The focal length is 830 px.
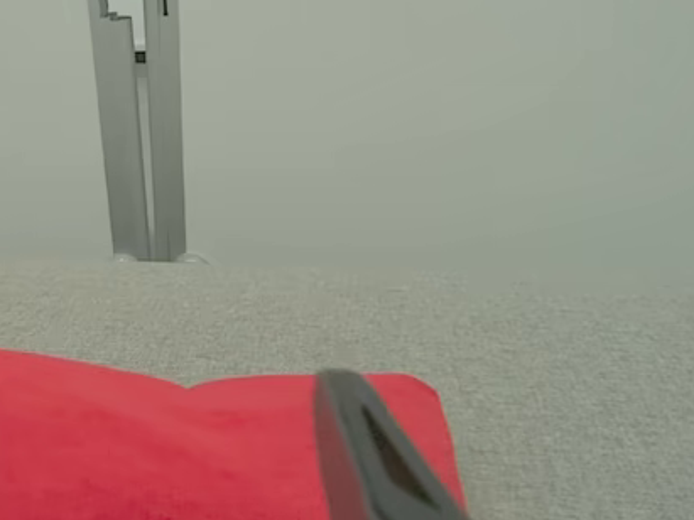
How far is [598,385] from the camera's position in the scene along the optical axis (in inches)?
15.43

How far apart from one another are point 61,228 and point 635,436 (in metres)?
0.62

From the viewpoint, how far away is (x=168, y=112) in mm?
781

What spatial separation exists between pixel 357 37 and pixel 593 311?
1.251ft

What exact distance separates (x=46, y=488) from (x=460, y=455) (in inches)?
6.33

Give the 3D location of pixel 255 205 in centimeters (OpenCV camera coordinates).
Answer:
(-8.7, -5.2, 81.7)

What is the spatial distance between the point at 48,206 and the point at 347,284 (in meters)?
0.46

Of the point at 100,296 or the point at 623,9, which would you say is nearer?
the point at 100,296

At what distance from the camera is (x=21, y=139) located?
78.9 cm

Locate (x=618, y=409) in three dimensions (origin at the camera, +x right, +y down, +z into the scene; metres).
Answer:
(0.107, 0.062, 0.375)

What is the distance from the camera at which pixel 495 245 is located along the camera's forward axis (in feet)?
2.74

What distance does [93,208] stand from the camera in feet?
2.69

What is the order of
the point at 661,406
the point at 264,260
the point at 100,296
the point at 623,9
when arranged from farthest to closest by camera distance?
1. the point at 264,260
2. the point at 623,9
3. the point at 100,296
4. the point at 661,406

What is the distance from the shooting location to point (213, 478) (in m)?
0.25

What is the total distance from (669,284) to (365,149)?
13.72 inches

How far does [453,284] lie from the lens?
483 mm

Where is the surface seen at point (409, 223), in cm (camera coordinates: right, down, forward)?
(5.4, -3.2, 82.5)

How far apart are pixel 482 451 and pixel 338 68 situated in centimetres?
49.5

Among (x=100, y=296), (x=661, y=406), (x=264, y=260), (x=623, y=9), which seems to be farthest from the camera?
(x=264, y=260)

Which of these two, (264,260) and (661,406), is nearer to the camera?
(661,406)

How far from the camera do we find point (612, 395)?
0.39 metres

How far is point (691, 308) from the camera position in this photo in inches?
18.65

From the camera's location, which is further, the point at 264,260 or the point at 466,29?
the point at 264,260
